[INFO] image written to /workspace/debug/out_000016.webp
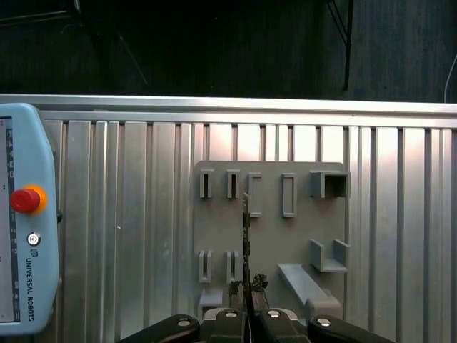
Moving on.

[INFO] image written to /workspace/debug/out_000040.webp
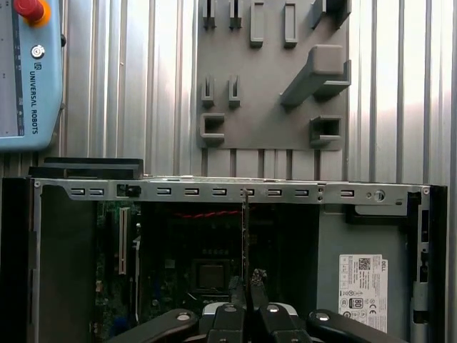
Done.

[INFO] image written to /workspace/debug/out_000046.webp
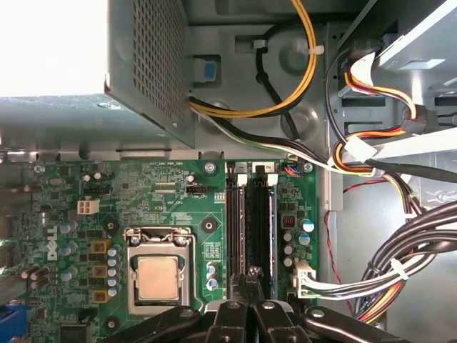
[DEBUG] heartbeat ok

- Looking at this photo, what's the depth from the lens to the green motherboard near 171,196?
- approximately 213 millimeters
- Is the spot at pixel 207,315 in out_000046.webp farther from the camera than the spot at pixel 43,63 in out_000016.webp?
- no
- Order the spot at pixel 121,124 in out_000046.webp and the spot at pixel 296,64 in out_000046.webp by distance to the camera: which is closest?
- the spot at pixel 121,124 in out_000046.webp
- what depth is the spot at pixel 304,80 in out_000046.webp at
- approximately 171 millimeters
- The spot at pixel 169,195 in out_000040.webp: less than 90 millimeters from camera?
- no
